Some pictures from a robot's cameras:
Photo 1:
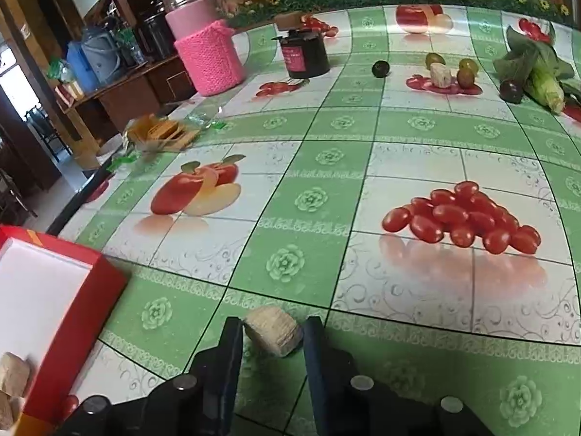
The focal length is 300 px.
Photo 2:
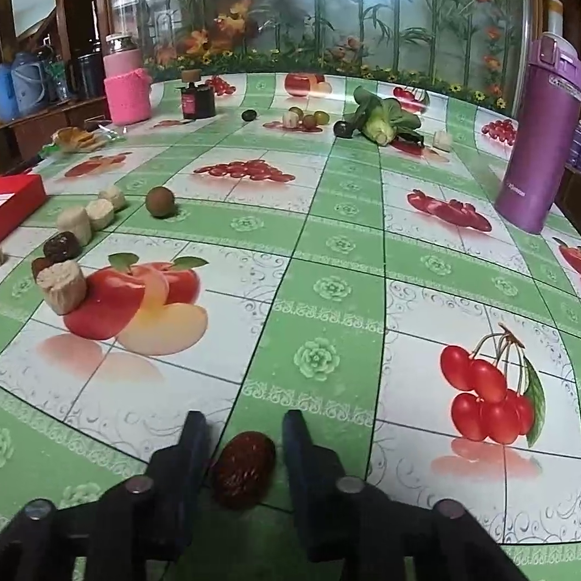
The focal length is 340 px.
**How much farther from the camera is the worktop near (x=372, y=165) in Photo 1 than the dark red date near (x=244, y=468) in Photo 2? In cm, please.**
7.9 centimetres

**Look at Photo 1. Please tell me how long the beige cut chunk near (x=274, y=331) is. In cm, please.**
2.6 centimetres

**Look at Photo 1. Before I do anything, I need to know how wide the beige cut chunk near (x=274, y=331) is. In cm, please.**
1.8 centimetres

